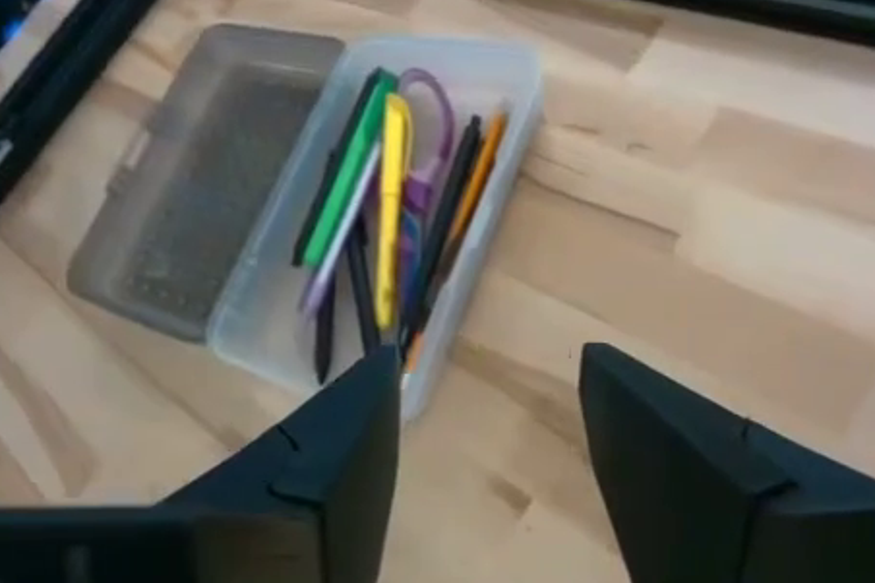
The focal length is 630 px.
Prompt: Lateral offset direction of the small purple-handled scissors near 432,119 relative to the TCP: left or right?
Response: I'm going with left.

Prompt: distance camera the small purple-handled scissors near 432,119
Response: The camera is 0.391 metres from the small purple-handled scissors near 432,119.

